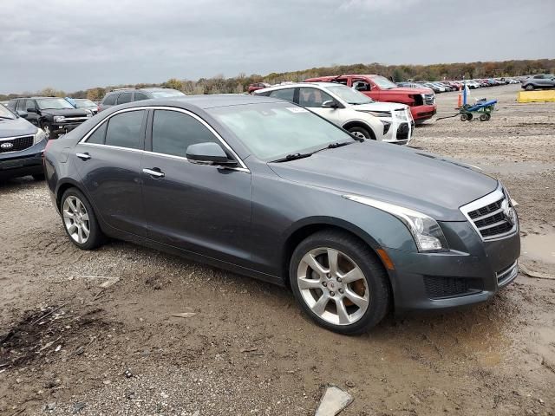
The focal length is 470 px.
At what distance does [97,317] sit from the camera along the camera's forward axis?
3650 millimetres

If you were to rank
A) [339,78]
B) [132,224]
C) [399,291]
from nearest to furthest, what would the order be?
[399,291], [132,224], [339,78]

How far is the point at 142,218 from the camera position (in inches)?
168

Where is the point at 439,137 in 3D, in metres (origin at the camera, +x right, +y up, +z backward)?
(4.81, 2.10, -13.95)

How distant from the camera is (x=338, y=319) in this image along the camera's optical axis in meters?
3.23

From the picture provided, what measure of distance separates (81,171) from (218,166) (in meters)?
1.91

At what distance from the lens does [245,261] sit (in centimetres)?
360

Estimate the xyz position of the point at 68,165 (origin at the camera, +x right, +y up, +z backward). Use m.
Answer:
(-2.21, 0.45, -4.95)

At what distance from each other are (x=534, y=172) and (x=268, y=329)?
6783mm

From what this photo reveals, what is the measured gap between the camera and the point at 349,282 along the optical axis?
3129mm

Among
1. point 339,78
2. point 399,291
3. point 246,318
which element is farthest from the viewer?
point 339,78

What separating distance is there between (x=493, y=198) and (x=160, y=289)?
2765 millimetres

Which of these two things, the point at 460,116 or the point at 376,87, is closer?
the point at 376,87

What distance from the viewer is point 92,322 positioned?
3.57 metres

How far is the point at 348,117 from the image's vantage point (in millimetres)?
10648

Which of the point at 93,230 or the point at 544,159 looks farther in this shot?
the point at 544,159

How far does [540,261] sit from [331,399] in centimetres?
284

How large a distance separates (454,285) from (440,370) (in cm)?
52

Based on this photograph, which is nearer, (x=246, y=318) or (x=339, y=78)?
(x=246, y=318)

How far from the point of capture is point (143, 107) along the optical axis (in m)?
4.45

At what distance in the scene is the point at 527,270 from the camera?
4.18m

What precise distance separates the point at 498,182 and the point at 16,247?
5019 mm

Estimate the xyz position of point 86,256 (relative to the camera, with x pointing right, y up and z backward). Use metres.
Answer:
(-2.01, -0.51, -4.93)
